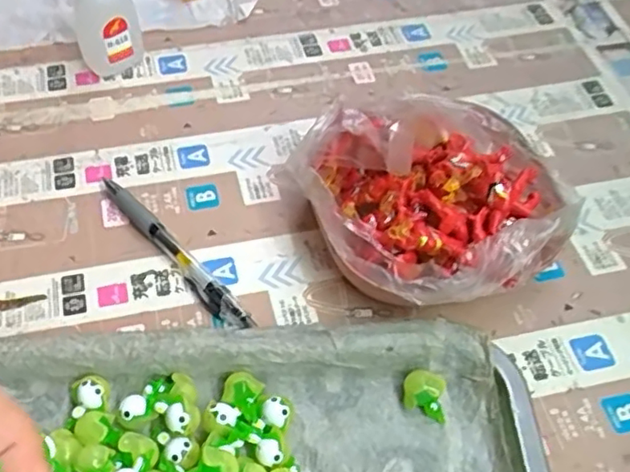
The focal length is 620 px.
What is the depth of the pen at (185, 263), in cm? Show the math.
Edges: (112, 180), (240, 328)
True size parallel to the image plane ≈ 11.6 cm
Size in pixels = √((240 − 112)² + (328 − 180)²) = 196 px
Depth = focal length × true size ÷ size in pixels = 620 × 11.6 ÷ 196 = 36.7 cm
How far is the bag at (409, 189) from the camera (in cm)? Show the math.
Edges: (279, 181), (563, 183)
True size parallel to the image plane ≈ 16.2 cm
Size in pixels = √((563 − 279)² + (183 − 181)²) = 284 px
Depth = focal length × true size ÷ size in pixels = 620 × 16.2 ÷ 284 = 35.4 cm
